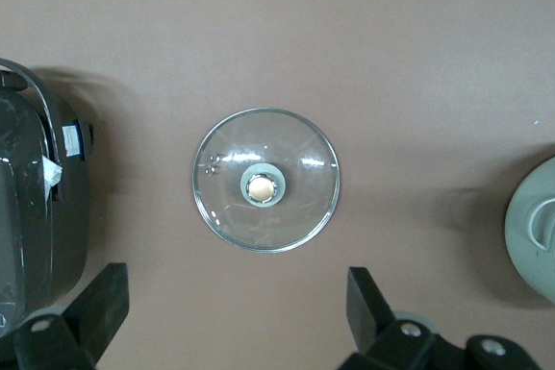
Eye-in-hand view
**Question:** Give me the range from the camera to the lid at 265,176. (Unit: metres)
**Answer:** 0.565

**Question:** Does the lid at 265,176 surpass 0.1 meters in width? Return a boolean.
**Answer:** true

